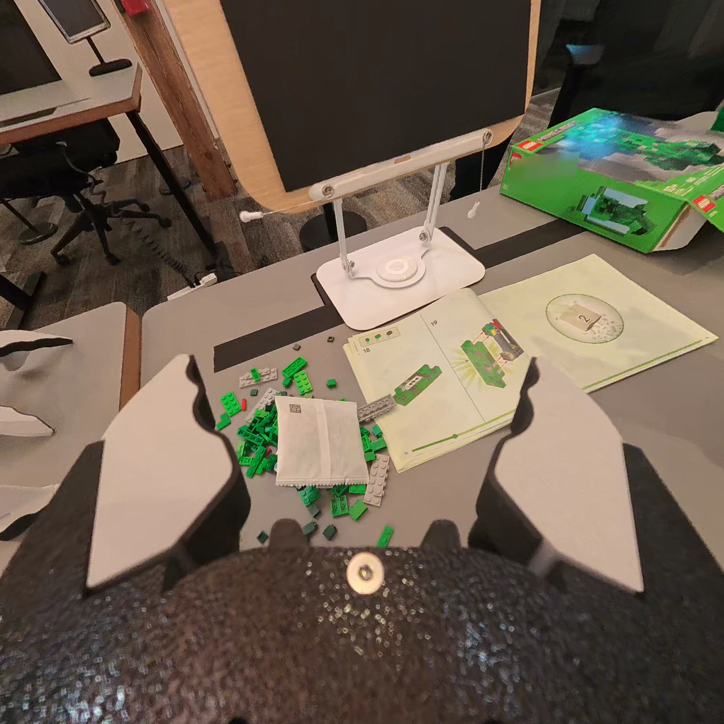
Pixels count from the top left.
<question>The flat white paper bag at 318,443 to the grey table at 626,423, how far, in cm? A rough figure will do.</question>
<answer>About 31cm</answer>
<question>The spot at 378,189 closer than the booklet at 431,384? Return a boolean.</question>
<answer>False</answer>
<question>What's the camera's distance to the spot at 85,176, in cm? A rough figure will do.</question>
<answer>About 169cm</answer>
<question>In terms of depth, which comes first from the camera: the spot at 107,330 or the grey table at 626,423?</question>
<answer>The grey table at 626,423</answer>
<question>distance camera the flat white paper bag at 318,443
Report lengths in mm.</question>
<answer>About 287mm</answer>
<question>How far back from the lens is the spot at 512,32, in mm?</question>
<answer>About 303mm</answer>
